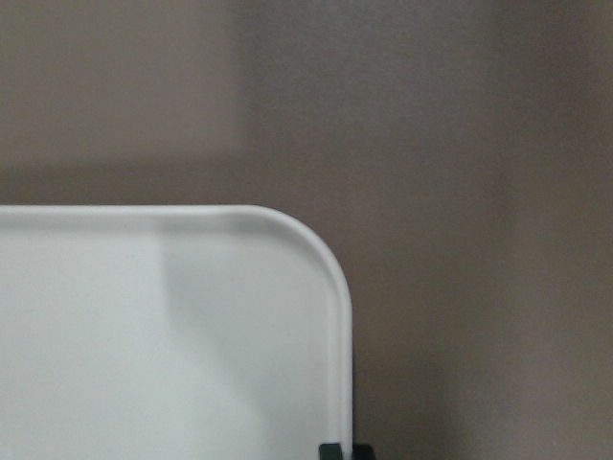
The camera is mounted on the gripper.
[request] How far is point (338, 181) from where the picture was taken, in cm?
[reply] 17.8 centimetres
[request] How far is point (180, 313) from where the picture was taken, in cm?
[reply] 18.4 centimetres
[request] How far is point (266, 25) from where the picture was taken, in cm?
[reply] 17.6 centimetres
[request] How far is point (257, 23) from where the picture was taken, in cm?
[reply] 17.6 centimetres
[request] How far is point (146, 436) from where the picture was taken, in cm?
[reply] 18.7 centimetres
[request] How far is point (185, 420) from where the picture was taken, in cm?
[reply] 18.5 centimetres
